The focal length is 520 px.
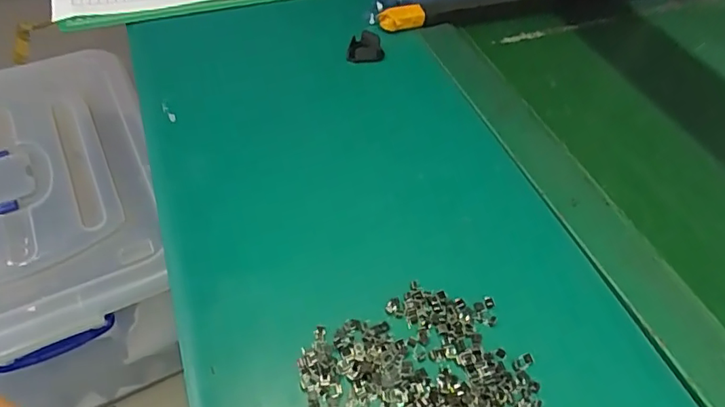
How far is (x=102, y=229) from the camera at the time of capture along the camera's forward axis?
2.679ft

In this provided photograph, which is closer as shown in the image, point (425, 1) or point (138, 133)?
point (425, 1)

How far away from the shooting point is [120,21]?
56.7cm

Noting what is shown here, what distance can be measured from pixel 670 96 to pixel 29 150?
3.271ft

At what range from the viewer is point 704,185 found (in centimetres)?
46.7

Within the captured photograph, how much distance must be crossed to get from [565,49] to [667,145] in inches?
6.76

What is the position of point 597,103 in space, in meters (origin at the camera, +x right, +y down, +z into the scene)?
(0.246, -0.105, 0.541)

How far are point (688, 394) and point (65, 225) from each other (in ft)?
2.796

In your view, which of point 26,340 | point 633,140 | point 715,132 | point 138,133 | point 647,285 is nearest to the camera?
point 647,285

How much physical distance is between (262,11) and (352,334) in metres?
0.432

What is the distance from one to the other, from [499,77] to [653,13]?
0.941 feet

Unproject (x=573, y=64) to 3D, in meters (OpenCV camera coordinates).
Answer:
(0.238, -0.156, 0.581)

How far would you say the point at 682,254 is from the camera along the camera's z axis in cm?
41.8

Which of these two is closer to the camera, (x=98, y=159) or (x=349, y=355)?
(x=349, y=355)

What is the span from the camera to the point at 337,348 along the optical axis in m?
0.336

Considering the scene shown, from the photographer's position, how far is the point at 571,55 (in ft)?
1.942

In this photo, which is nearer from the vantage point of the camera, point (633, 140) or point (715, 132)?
point (633, 140)

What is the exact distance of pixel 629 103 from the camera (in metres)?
0.535

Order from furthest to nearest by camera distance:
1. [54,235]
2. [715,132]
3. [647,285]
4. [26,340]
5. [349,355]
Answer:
[54,235] → [26,340] → [715,132] → [647,285] → [349,355]

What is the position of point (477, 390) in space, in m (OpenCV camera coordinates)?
(0.072, 0.117, 0.323)

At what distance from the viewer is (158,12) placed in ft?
1.903

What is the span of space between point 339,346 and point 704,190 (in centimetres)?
36.2

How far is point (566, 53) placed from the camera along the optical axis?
0.595 meters
